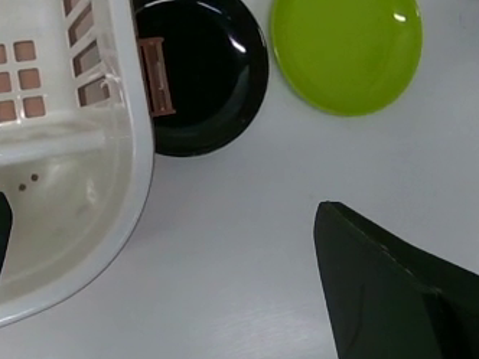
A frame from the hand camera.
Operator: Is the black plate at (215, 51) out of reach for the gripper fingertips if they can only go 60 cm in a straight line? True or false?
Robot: False
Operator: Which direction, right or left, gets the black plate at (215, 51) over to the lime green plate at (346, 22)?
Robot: Right
